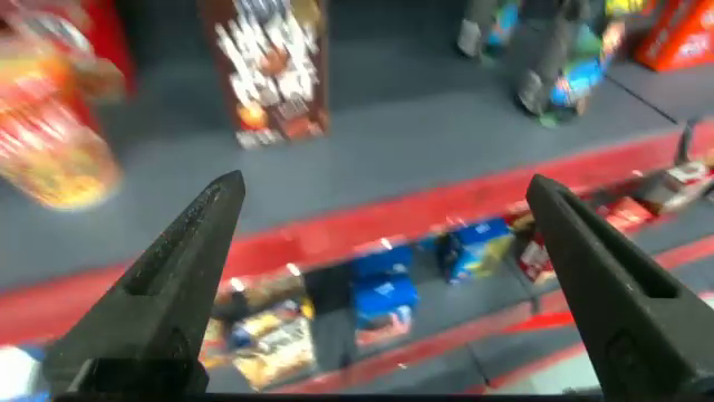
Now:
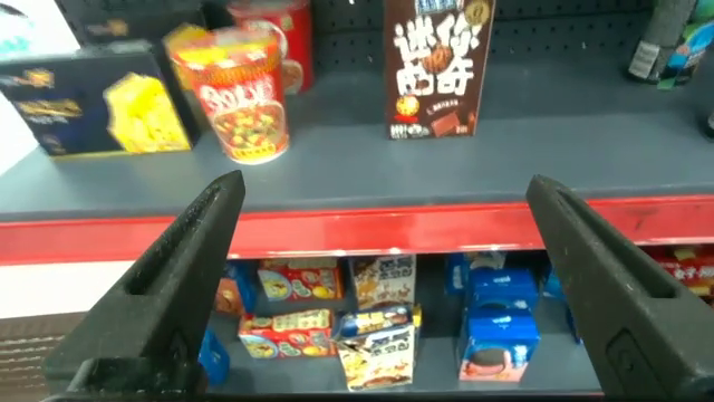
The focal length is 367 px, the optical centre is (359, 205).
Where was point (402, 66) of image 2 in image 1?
[234, 69]
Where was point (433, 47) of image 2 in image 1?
[267, 51]
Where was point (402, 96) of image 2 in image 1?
[243, 103]
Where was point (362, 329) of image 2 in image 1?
[255, 335]
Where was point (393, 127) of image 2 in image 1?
[241, 137]
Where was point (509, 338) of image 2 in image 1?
[393, 303]
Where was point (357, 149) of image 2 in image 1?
[205, 166]
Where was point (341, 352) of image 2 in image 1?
[236, 360]
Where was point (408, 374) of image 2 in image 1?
[309, 357]
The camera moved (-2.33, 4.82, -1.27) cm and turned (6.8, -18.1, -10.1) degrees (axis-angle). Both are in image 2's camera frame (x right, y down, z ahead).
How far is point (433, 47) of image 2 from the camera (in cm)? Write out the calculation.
Match in image 1: (267, 51)
Lens distortion: small
With the camera's turn undone = (267, 51) rotated by (-6.8, 18.1, 10.1) degrees = (409, 99)
Disparity in y = 99 − 47 = 52 px
Pixels from centre = 99 − 205 = -106 px
Depth = (focal length × move down − pixels from centre × move ahead) ÷ disparity = (367 × 4.82 − (-106) × (-1.27)) ÷ 52 = (1768.94 − 134.62) ÷ 52 = 1634.32 ÷ 52 = 31.4 cm
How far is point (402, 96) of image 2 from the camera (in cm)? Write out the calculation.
Match in image 1: (243, 103)
Lens distortion: small
With the camera's turn undone = (243, 103) rotated by (-6.8, 18.1, 10.1) degrees = (378, 144)
Disparity in y = 144 − 96 = 48 px
Pixels from centre = 144 − 205 = -61 px
Depth = (focal length × move down − pixels from centre × move ahead) ÷ disparity = (367 × 4.82 − (-61) × (-1.27)) ÷ 48 = (1768.94 − 77.47) ÷ 48 = 1691.47 ÷ 48 = 35.2 cm
